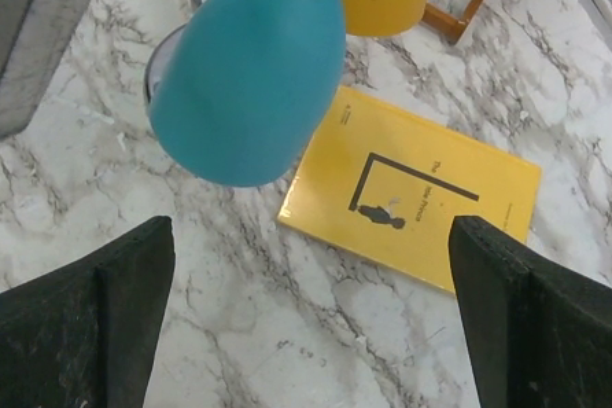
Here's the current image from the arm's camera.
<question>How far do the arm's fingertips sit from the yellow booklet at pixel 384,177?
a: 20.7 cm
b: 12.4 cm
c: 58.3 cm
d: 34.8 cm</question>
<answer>d</answer>
